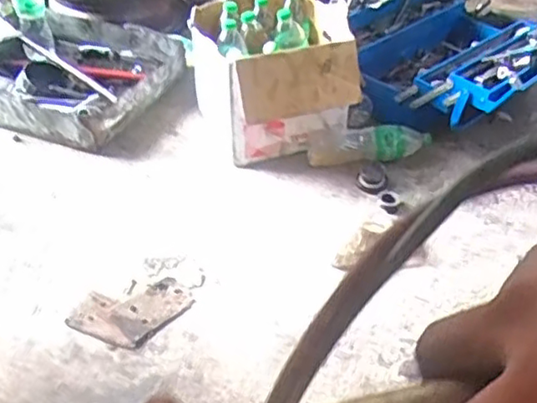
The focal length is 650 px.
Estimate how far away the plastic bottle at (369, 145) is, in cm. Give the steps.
Edges: (307, 150), (431, 139)
Real size ≈ 27.0 cm
Size in the image = sqrt((431 - 307)^2 + (150 - 139)^2) = 124 px
Distance from the camera = focal length * real size / size in the image = 650 * 27.0 / 124 = 141.5 cm
